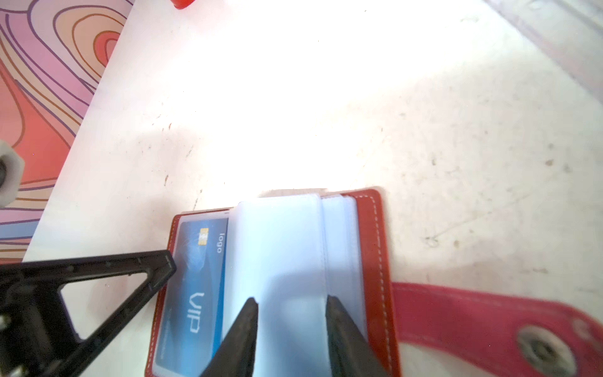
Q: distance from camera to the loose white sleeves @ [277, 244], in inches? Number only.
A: 4.2
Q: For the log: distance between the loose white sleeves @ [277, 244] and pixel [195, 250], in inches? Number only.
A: 2.8
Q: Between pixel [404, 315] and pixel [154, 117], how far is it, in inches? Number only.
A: 11.9
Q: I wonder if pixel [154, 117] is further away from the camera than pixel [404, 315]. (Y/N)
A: Y.
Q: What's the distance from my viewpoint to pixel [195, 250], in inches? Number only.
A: 5.7
